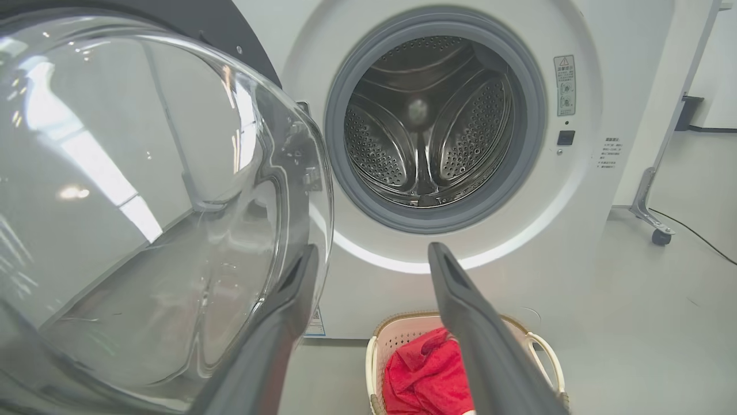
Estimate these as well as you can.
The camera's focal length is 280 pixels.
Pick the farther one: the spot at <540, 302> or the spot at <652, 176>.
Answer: The spot at <652, 176>.
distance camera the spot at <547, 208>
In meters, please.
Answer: About 0.443 m.
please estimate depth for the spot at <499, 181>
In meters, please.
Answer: About 0.442 m.
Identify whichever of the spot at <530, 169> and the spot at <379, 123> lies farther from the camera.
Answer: The spot at <379, 123>.
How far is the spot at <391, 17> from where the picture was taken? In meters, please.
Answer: About 0.354 m.
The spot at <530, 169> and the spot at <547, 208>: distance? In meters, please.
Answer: About 0.075 m.
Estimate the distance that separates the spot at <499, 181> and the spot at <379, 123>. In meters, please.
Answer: About 0.362 m.
